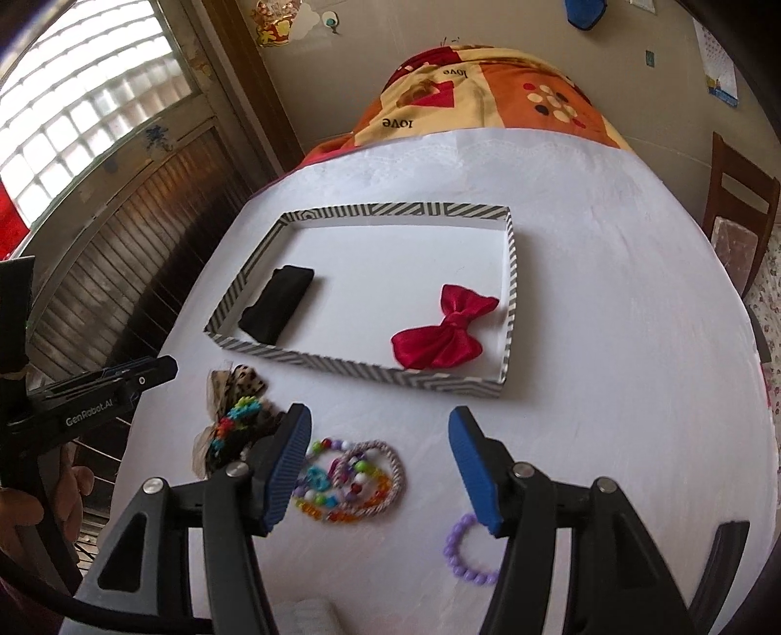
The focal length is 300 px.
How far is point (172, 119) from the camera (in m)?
0.382
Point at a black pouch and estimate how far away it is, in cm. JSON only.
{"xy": [264, 320], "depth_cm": 30.4}
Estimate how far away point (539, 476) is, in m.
0.069
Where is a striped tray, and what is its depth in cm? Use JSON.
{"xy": [220, 325], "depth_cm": 33.9}
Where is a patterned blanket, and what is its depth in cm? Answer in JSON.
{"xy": [443, 89], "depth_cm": 45.0}
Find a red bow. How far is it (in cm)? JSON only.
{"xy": [445, 345], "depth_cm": 24.5}
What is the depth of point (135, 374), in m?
0.150
